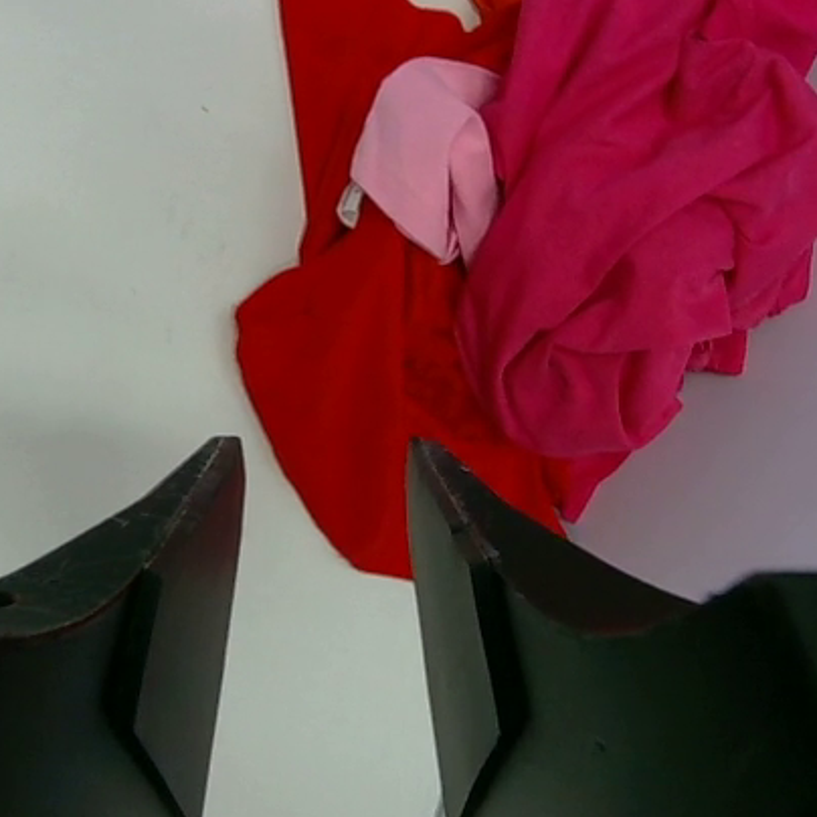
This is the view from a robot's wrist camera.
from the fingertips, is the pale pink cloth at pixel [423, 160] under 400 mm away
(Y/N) Y.
